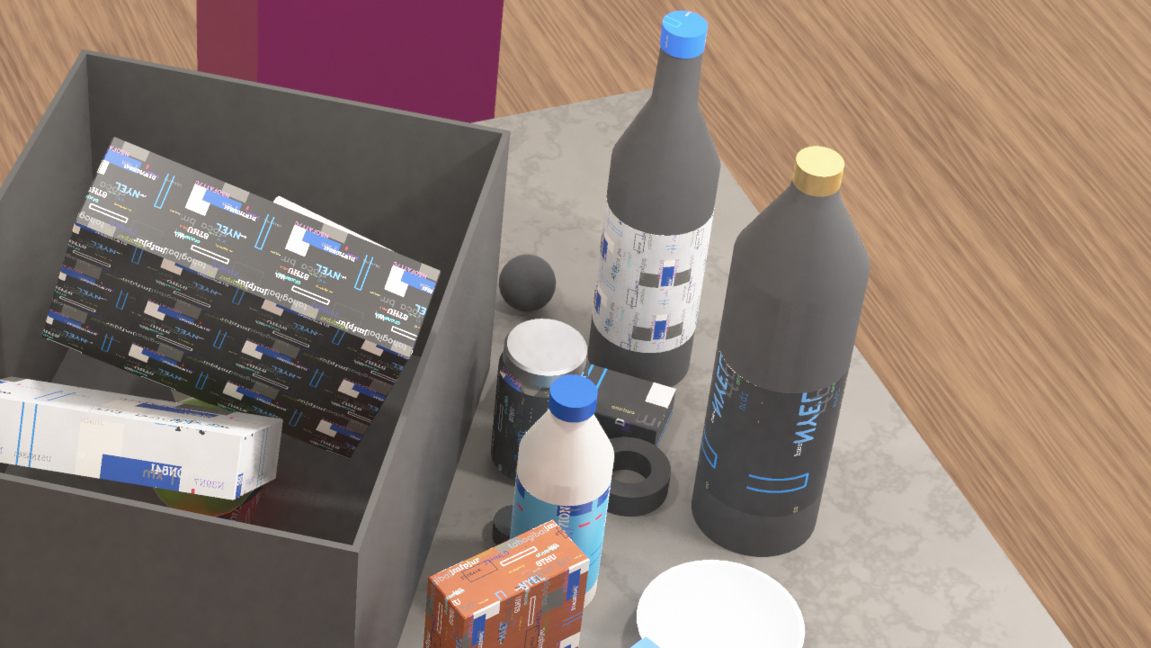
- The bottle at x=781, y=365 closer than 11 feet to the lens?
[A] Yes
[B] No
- [A] Yes
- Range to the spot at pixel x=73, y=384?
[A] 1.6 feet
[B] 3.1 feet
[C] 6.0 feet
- [C] 6.0 feet
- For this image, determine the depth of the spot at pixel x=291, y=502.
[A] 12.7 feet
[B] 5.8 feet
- [B] 5.8 feet
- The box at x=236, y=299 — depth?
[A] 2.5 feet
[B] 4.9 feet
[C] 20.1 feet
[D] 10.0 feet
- [B] 4.9 feet
